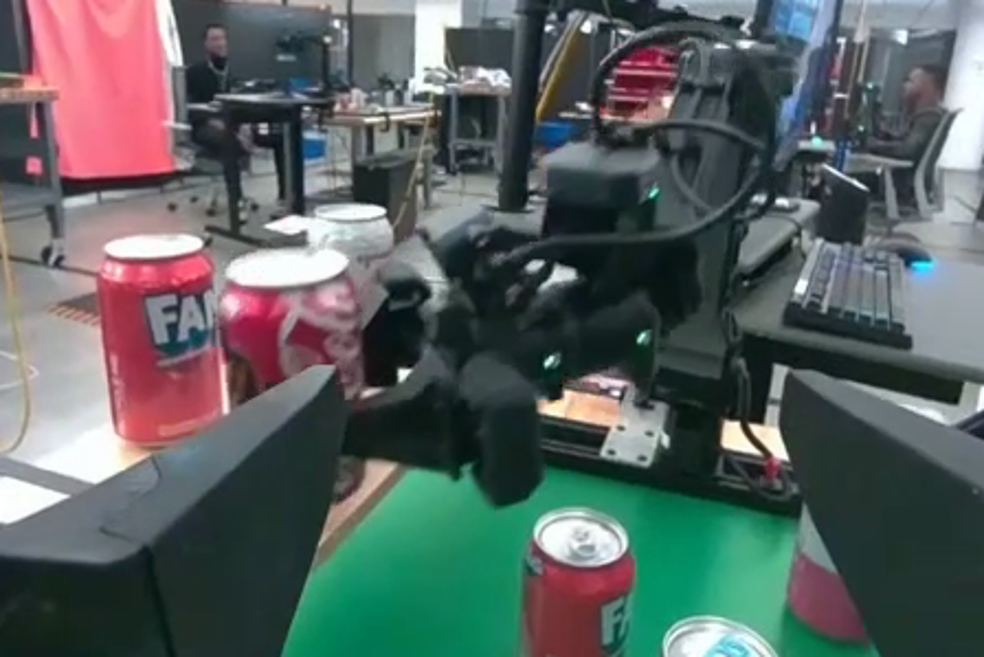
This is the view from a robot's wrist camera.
**Where's the pink-red can near column 291, row 315 relative to the claw, left or right? Reply in plain English.**
Should be left.

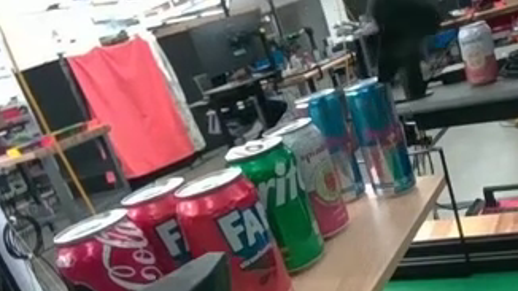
**Where's the red can near column 223, row 213 relative to the claw, left or right? Reply in plain English.**
Should be left.

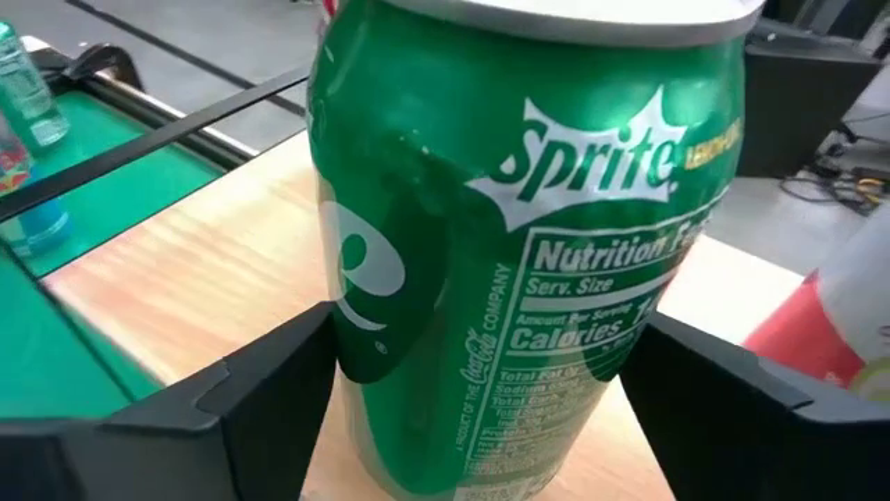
**Where's the pull-tab lid relative to the claw, left or right? Reply in plain English.**
Should be right.

